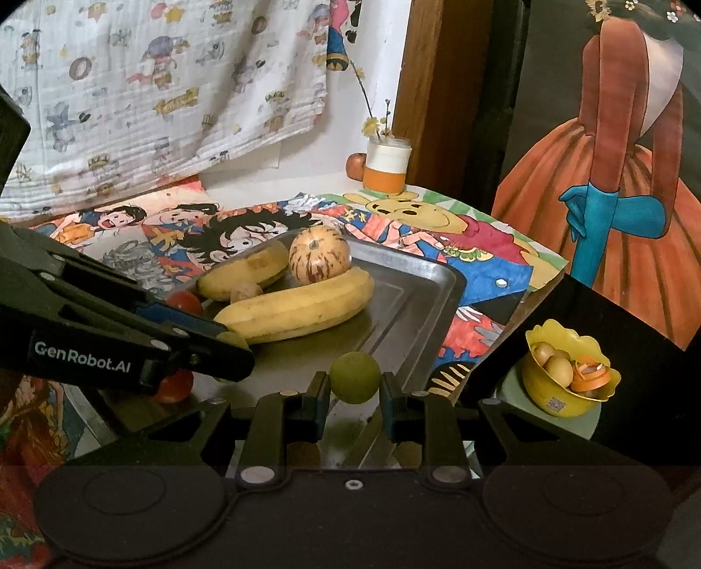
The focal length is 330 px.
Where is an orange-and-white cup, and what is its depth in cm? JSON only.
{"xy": [388, 156], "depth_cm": 53.6}
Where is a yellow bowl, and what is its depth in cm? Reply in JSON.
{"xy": [556, 400], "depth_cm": 46.5}
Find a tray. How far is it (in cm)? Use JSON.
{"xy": [402, 327], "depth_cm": 24.6}
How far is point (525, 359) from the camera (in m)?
0.563
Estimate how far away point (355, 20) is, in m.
0.480
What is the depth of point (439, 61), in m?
0.503
